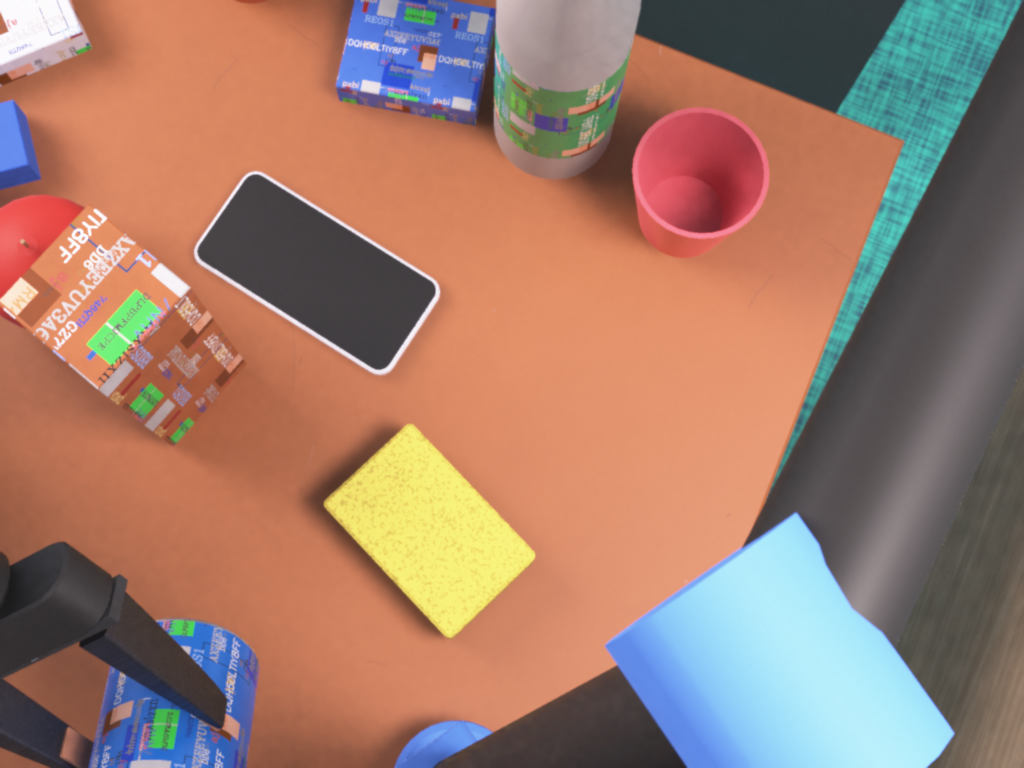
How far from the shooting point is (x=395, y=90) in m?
0.979

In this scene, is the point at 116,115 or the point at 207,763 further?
the point at 116,115

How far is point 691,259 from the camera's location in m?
0.989

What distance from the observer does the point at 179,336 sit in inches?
32.38

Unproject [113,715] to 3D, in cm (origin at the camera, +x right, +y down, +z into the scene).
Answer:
(-19.0, 15.8, 74.7)

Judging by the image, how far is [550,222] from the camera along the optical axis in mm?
992

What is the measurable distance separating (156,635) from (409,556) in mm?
229

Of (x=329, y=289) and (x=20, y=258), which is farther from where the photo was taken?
(x=329, y=289)

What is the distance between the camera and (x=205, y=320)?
33.11 inches

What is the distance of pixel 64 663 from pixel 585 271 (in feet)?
1.302

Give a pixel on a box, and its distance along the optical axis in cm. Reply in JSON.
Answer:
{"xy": [417, 57], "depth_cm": 98.3}

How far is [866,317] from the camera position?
405 millimetres

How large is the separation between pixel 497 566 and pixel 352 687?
116 millimetres

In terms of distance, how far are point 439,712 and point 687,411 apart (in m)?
0.238

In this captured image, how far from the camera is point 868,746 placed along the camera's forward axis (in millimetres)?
340

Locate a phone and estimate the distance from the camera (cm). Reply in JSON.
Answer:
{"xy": [317, 273], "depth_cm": 97.4}

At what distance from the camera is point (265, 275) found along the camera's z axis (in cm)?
97.4

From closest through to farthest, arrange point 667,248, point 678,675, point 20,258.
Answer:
point 678,675, point 20,258, point 667,248

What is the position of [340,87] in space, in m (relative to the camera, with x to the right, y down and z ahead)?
(-0.107, -0.186, 0.980)
